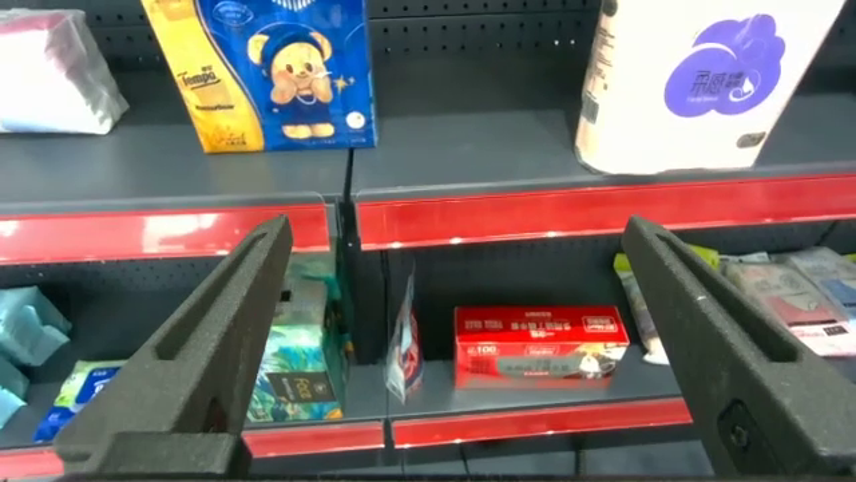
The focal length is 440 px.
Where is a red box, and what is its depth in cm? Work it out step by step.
Position in the image: (527, 347)
Edge pixels: (456, 347), (625, 347)
Apparent span = 625 - 456 = 169 px
Physical span ≈ 23.2 cm
Distance = focal length · physical span / apparent span = 440 · 23.2 / 169 = 60.4 cm
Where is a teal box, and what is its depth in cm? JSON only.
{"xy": [301, 379], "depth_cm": 54.7}
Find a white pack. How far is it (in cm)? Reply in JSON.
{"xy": [60, 98], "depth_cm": 40.7}
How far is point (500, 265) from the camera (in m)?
0.828
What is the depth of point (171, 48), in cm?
34.3
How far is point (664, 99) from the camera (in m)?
0.335
